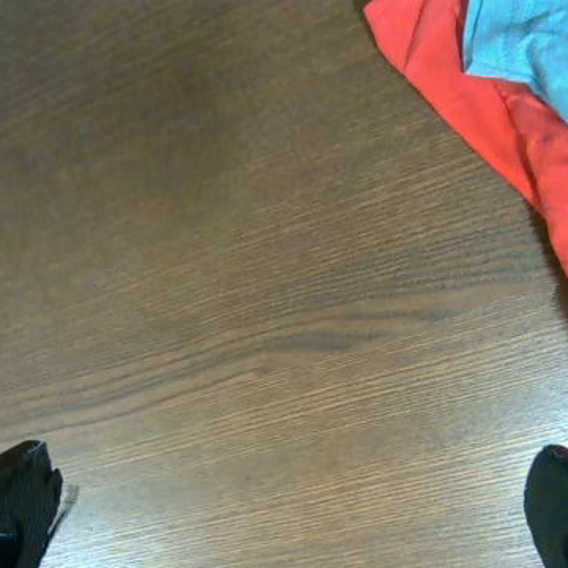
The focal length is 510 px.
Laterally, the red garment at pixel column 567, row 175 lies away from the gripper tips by 0.120m right.
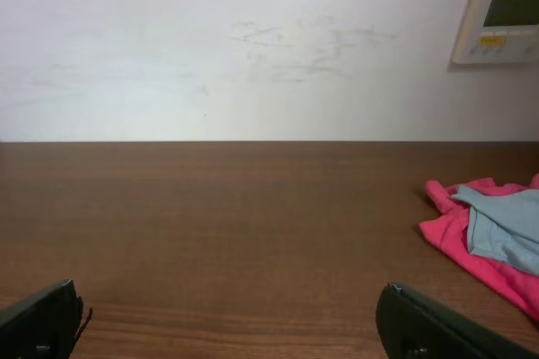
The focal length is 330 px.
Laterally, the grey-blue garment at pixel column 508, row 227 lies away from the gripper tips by 0.307m right.
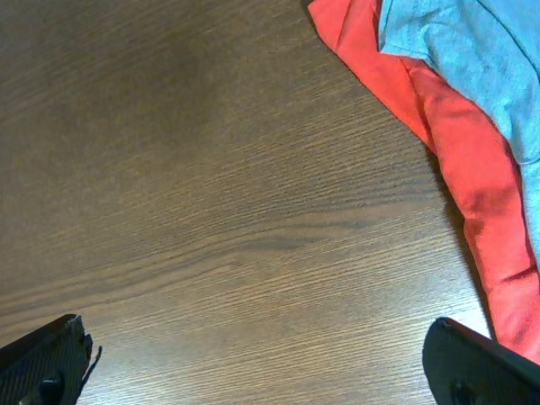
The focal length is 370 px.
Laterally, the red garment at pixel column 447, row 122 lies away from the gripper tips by 0.117m right.
